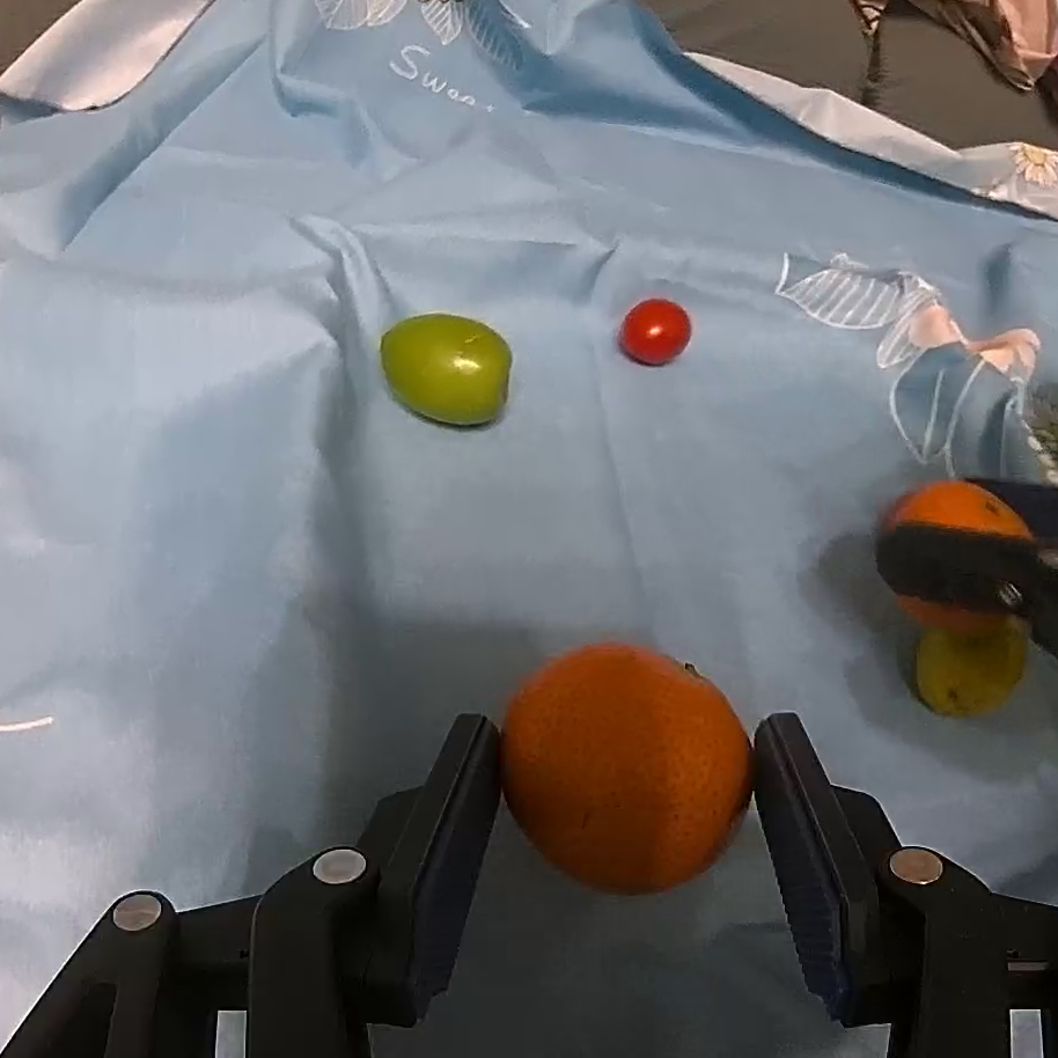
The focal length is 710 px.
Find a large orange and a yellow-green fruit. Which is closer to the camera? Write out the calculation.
Large orange: at (626, 755), depth ≈ 10.1 cm
Yellow-green fruit: at (961, 671), depth ≈ 18.6 cm
Comparison: 10.1 < 18.6
Closer: large orange
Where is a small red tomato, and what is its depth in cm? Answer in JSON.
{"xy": [652, 331], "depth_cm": 26.1}
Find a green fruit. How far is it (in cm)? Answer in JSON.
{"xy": [447, 362], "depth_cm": 20.2}
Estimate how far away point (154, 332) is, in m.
0.174
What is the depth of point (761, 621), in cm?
20.7
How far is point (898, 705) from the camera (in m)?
0.200
